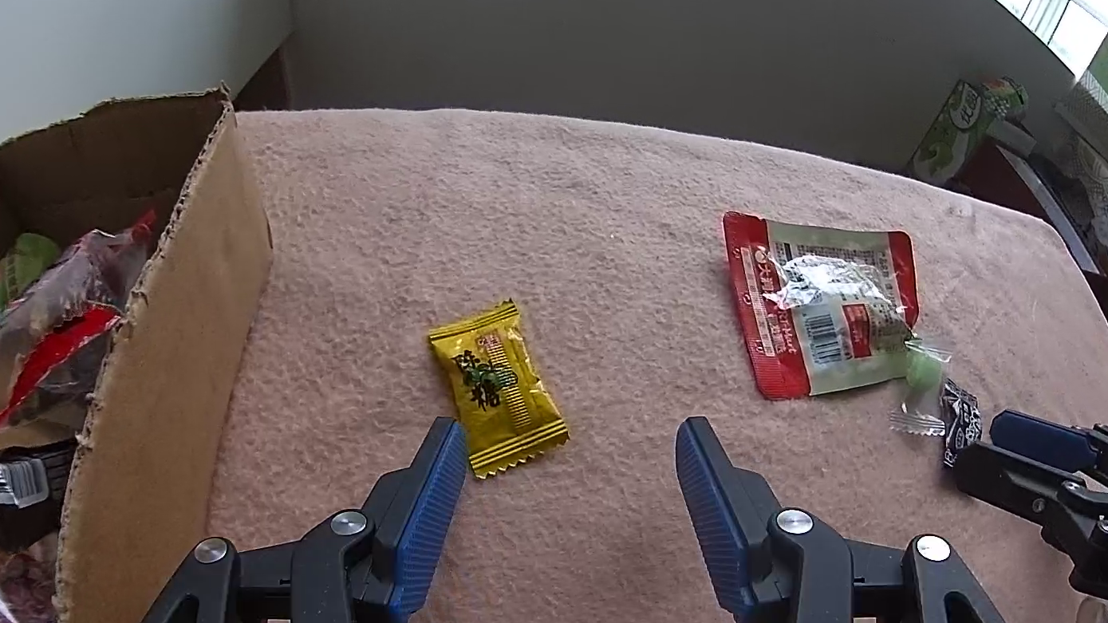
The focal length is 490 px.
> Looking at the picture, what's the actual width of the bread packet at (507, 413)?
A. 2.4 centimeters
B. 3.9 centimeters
A.
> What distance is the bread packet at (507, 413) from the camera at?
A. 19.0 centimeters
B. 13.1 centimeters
B.
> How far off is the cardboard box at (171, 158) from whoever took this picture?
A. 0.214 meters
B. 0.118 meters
B.
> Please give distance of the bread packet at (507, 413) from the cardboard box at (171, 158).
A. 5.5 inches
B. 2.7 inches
A.
